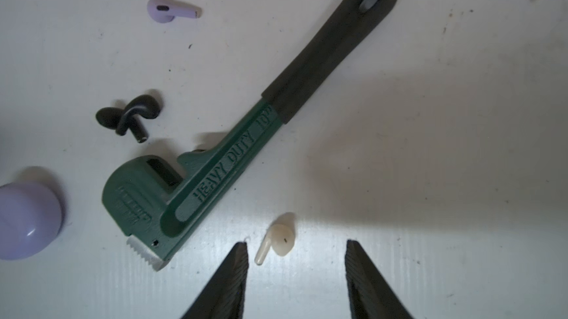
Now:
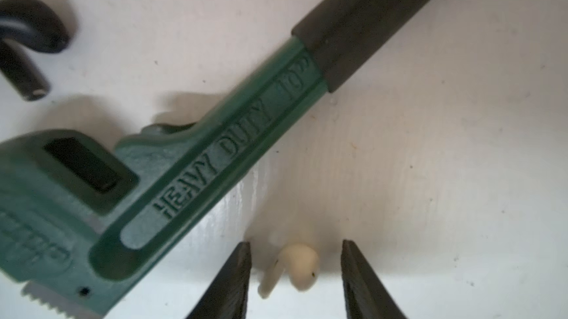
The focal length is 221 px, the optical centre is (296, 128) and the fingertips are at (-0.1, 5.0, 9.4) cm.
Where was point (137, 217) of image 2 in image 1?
[184, 201]
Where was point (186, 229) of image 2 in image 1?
[209, 206]
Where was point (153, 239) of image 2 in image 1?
[192, 214]
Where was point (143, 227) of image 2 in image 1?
[187, 207]
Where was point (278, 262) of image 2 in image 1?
[266, 236]
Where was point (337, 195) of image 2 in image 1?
[302, 190]
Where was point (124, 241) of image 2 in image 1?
[177, 216]
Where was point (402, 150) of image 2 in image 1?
[340, 157]
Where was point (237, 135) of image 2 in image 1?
[236, 151]
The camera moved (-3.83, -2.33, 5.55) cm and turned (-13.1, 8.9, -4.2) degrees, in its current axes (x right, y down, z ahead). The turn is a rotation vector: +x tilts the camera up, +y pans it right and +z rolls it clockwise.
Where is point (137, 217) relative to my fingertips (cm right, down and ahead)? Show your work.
In image 1: (184, 201)
Lens distortion: small
Corrected for the turn = (184, 201) rotated by (13.1, -8.9, 4.2) degrees = (140, 142)
Parallax in y = 142 - 217 = -75 px
Pixels from centre = 142 - 128 = 14 px
Depth = (focal length × move down - pixels from centre × move ahead) / parallax = (221 × (-2.33) - 14 × 5.55) / (-75) = (-514.93 - 77.7) / (-75) = -592.63 / (-75) = 7.9 cm
Right of the camera ≈ -5.7 cm
Down from the camera ≈ 3.0 cm
From the fingertips = (right, down, depth) - fingertips = (-5.7, 3.0, 7.9) - (-0.1, 5.0, 9.4) = (-5.6, -2.0, -1.5) cm
Between the fingers? no
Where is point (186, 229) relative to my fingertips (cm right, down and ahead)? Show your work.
In image 1: (209, 206)
Lens distortion: small
Corrected for the turn = (209, 206) rotated by (13.1, -8.9, 4.2) degrees = (168, 148)
Parallax in y = 148 - 229 = -81 px
Pixels from centre = 148 - 128 = 20 px
Depth = (focal length × move down - pixels from centre × move ahead) / parallax = (221 × (-2.33) - 20 × 5.55) / (-81) = (-514.93 - 111) / (-81) = -625.93 / (-81) = 7.7 cm
Right of the camera ≈ -3.9 cm
Down from the camera ≈ 3.3 cm
From the fingertips = (right, down, depth) - fingertips = (-3.9, 3.3, 7.7) - (-0.1, 5.0, 9.4) = (-3.8, -1.7, -1.7) cm
Between the fingers? no
